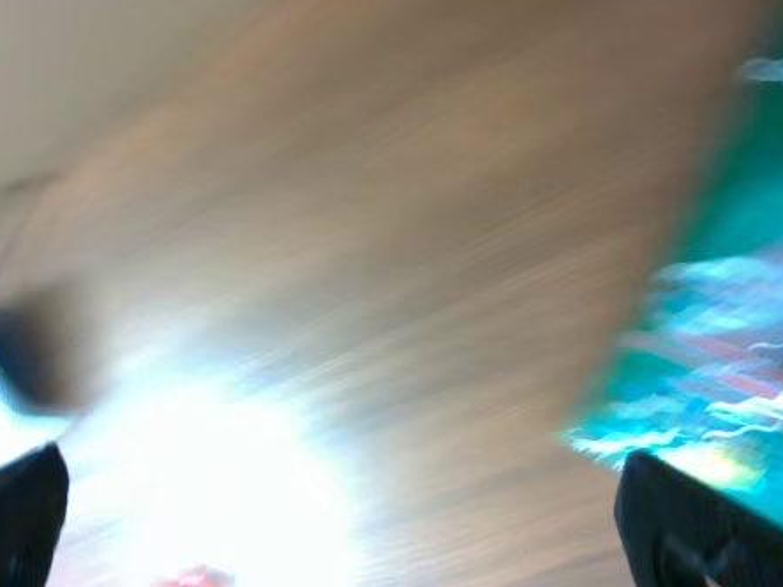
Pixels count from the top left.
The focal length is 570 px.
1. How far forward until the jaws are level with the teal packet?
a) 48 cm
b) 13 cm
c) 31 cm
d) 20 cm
b
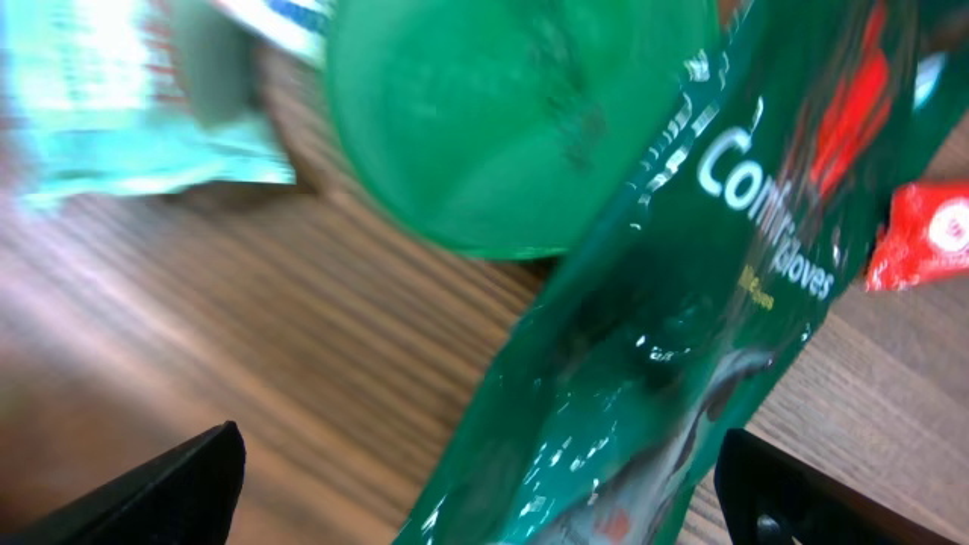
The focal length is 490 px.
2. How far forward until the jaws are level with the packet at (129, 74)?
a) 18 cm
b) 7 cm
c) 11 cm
b
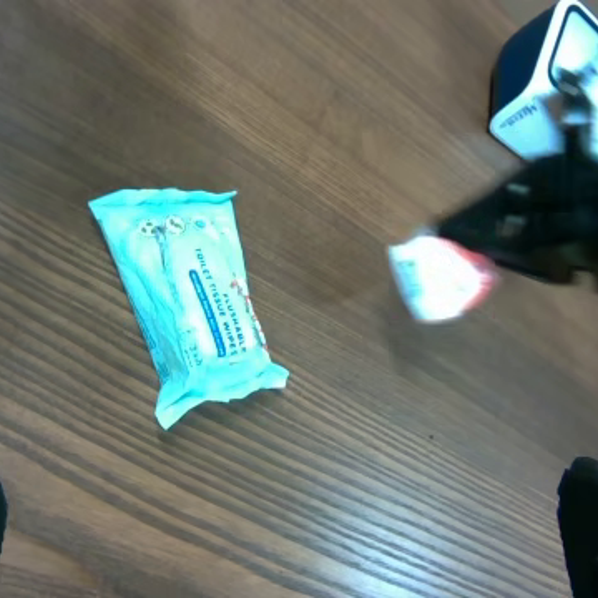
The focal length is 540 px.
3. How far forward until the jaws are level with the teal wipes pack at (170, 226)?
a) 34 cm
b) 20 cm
b
